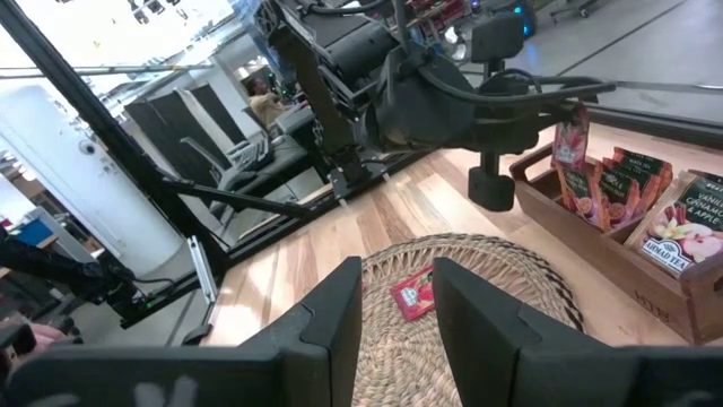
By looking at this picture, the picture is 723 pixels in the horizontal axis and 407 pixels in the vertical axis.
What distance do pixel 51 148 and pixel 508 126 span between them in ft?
14.218

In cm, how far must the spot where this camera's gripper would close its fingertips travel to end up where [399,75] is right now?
19.0

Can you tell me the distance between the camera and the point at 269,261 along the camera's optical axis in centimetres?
72.9

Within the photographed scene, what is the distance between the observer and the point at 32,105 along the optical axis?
3301 millimetres

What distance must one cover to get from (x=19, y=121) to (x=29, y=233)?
100.4 centimetres

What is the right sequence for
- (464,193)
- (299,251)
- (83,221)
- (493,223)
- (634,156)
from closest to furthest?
(634,156) < (493,223) < (464,193) < (299,251) < (83,221)

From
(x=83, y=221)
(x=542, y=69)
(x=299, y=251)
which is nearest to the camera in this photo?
(x=299, y=251)

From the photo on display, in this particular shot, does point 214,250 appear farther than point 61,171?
No

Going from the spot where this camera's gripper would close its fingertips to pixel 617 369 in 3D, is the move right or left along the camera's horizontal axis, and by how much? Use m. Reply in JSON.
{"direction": "right", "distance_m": 0.017}

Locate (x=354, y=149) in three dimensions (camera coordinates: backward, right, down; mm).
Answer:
(-768, -17, -115)

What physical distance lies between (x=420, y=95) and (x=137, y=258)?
14.193 feet

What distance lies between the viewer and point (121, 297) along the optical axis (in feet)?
2.621

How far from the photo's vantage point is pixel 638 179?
1.025ft

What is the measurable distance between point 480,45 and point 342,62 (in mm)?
133

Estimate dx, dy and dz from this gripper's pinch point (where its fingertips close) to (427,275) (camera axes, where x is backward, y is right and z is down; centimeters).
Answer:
(-33.1, 6.8, 6.6)

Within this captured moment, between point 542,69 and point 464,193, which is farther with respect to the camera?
point 542,69

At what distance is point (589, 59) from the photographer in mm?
2872

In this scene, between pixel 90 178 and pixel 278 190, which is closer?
pixel 278 190

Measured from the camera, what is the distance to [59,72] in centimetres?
61.5

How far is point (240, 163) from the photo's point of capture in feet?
4.372

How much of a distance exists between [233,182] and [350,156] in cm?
54.6

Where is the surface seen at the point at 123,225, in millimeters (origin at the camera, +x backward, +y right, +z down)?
(-3727, -2438, 212)

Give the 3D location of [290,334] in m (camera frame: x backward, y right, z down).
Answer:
(-0.063, -0.012, 0.022)

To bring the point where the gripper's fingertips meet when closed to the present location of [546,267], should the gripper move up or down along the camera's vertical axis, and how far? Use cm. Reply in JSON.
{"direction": "down", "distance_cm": 4.4}

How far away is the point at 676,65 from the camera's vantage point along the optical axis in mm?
2157

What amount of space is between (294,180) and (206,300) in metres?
0.510

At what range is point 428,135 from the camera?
265mm
